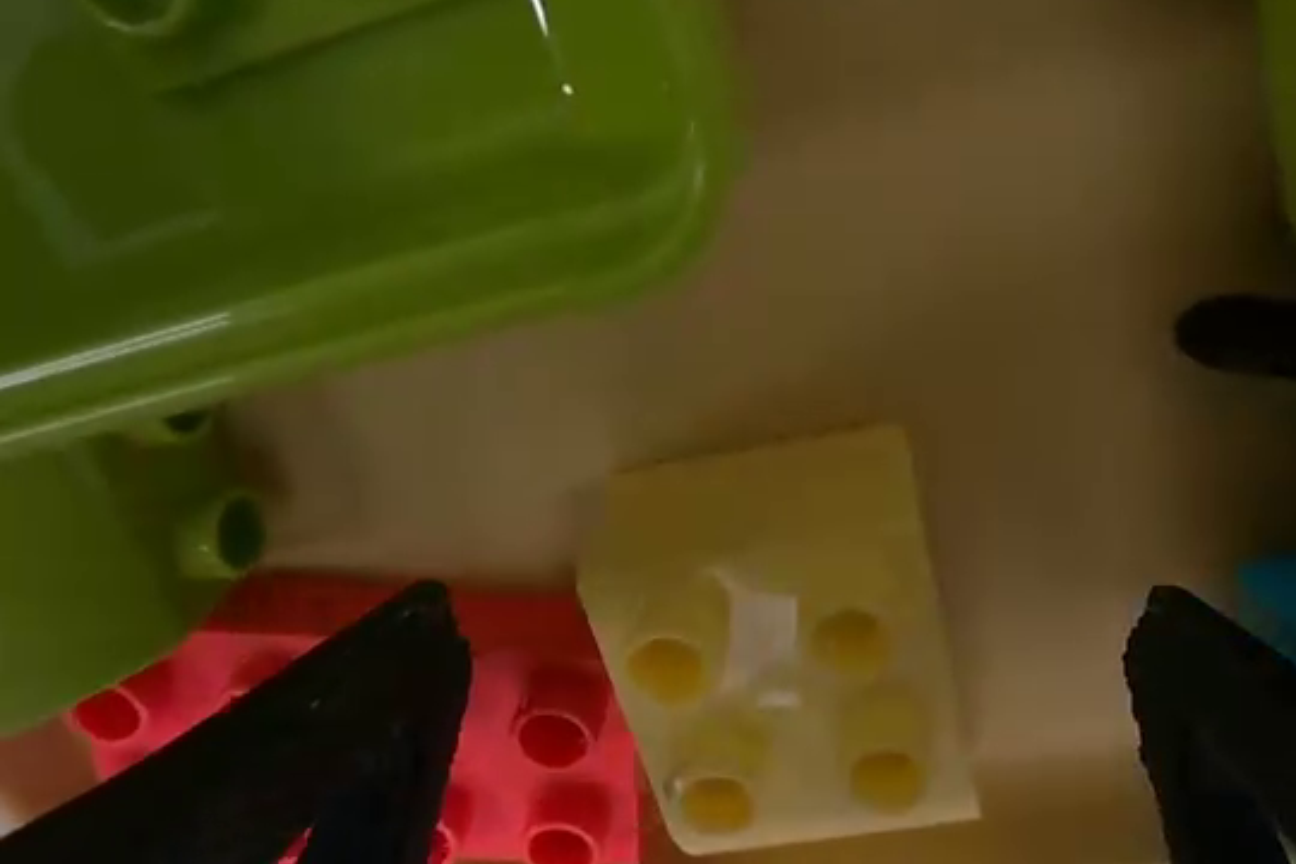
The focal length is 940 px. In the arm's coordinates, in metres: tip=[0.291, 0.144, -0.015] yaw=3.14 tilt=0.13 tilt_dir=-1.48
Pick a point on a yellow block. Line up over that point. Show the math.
Yellow block: at (793, 642)
Spot straight below the gripper: (793, 639)
Offset right in the image ≈ 0.000 m
Offset up in the image ≈ 0.003 m
Image right, in the arm's axes = (cos(yaw), sin(yaw)) = (cos(3.14), sin(3.14)) = (-1.000, 0.002)
Image up, in the arm's axes = (-sin(yaw), cos(yaw)) = (-0.002, -1.000)
Move = offset right × image right + offset up × image up = 0.000 × (-1.000, 0.002) + 0.003 × (-0.002, -1.000) = (0.000, -0.003) m
Target = tip + move = (0.291, 0.144) + (0.000, -0.003) = (0.291, 0.141) m
Distance to move = √(0.000² + (-0.003)²) = 0.003 m
Lined up before the move (within 0.02 m)? 0.003 < 0.02, so yes
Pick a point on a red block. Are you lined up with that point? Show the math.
Red block: at (517, 699)
Spot straight below the gripper: (793, 639)
Offset right in the image ≈ -0.030 m
Offset up in the image ≈ -0.009 m
Image right, in the arm's axes = (cos(yaw), sin(yaw)) = (cos(3.14), sin(3.14)) = (-1.000, 0.002)
Image up, in the arm's axes = (-sin(yaw), cos(yaw)) = (-0.002, -1.000)
Move = offset right × image right + offset up × image up = -0.030 × (-1.000, 0.002) + (-0.009) × (-0.002, -1.000) = (0.030, 0.009) m
Target = tip + move = (0.291, 0.144) + (0.030, 0.009) = (0.321, 0.153) m
Distance to move = √(0.030² + 0.009²) = 0.031 m
Lined up (within 0.02 m)? 0.031 ≥ 0.02, so no
